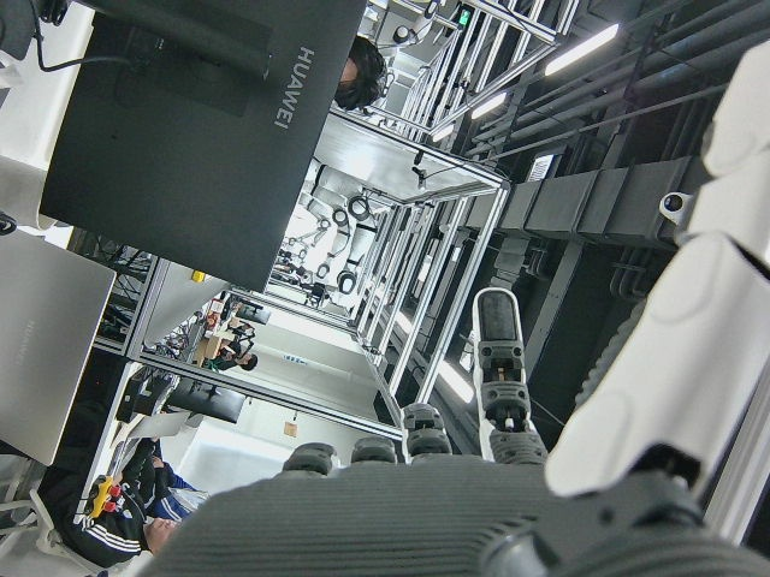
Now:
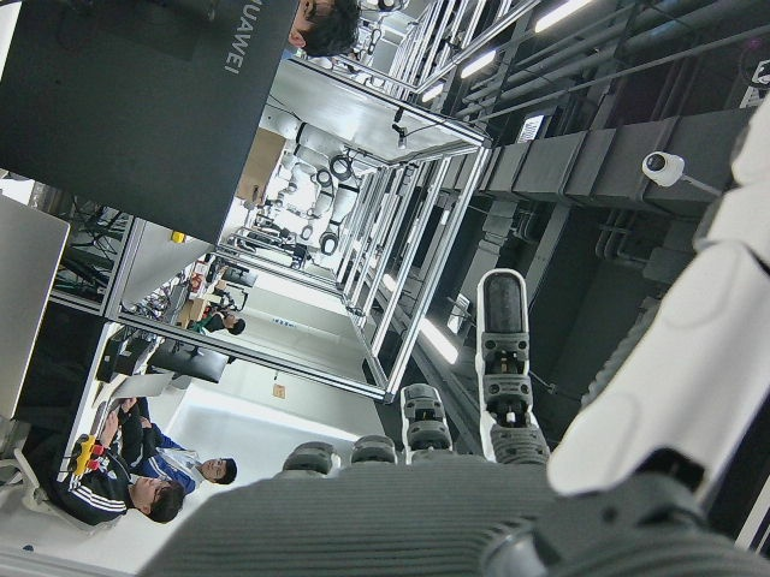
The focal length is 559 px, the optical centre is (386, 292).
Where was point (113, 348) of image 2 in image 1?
[134, 387]
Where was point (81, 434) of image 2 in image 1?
[98, 475]
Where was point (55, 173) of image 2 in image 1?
[107, 221]
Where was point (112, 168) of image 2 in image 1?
[163, 219]
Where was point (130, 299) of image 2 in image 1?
[151, 339]
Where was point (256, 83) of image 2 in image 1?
[305, 137]
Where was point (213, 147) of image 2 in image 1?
[262, 198]
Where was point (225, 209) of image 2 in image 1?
[272, 259]
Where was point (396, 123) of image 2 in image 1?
[416, 165]
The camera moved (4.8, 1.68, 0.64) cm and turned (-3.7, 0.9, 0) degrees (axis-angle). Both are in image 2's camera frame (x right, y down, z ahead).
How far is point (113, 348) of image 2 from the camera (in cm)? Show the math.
Same point in image 1: (134, 387)
Lens distortion: small
Without the rotation = (134, 387) rotated by (3.7, -0.9, 0) degrees = (126, 351)
Disparity in x = 126 − 113 = 13 px
Pixels from centre = 126 − 386 = -260 px
Depth = (focal length × move right − pixels from centre × move ahead) / disparity = (559 × 4.8 − (-260) × 0.64) / 13 = (2683.2 − (-166.4)) / 13 = 2849.6 / 13 = 219.2 cm
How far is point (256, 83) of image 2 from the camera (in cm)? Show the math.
Same point in image 1: (305, 137)
Lens distortion: small
Without the rotation = (305, 137) rotated by (3.7, -0.9, 0) degrees = (294, 97)
Disparity in x = 294 − 256 = 38 px
Pixels from centre = 294 − 386 = -92 px
Depth = (focal length × move right − pixels from centre × move ahead) / disparity = (559 × 4.8 − (-92) × 0.64) / 38 = (2683.2 − (-58.88)) / 38 = 2742.08 / 38 = 72.2 cm
